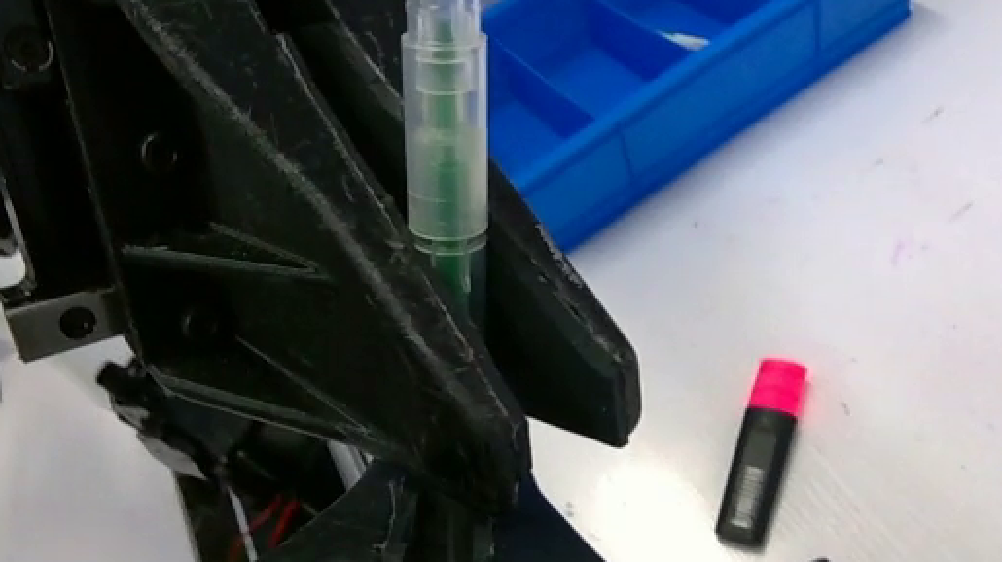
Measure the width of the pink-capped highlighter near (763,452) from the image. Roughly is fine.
3 centimeters
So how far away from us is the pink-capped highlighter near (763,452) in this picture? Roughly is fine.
40 centimeters
